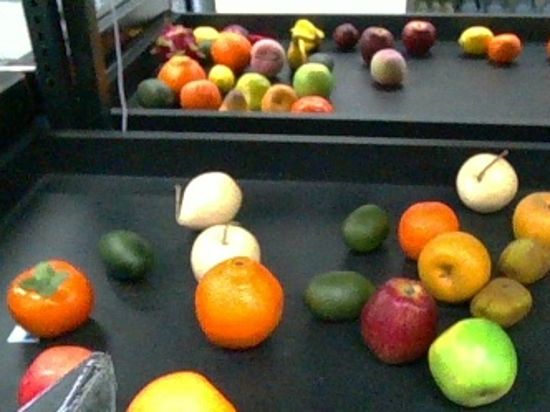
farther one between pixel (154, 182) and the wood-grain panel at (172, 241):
no wood-grain panel in this image
mandarin position in the image:
(426, 229)
red apple visible:
Y
dull yellow-green fruit (x, y):
(502, 301)
camera depth of pixel (179, 353) (centimeters):
72.3
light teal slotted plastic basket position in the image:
not in view
the small yellow fruit at (476, 38) range from camera (centimeters):
172.4
